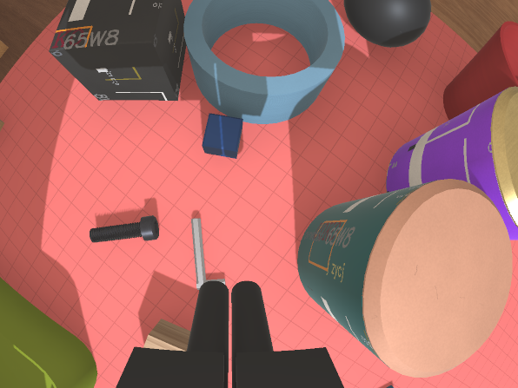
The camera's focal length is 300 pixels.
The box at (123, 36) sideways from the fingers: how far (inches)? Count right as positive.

-2.1

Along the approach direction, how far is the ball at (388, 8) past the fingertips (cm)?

5.9

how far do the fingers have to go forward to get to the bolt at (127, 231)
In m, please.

0.065

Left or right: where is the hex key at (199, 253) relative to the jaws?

left

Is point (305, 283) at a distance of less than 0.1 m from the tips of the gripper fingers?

Yes.

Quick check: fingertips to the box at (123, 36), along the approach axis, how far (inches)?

1.2

